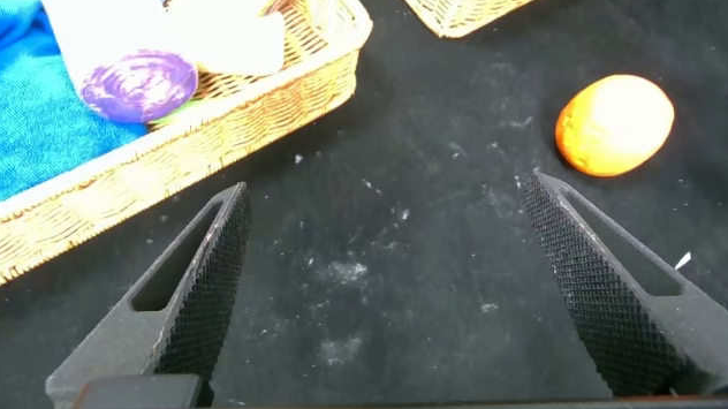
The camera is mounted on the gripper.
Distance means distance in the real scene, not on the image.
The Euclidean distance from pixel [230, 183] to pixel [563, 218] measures 9 inches.
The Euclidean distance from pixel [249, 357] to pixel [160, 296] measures 7 inches.
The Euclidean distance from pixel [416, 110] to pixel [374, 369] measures 8 inches.
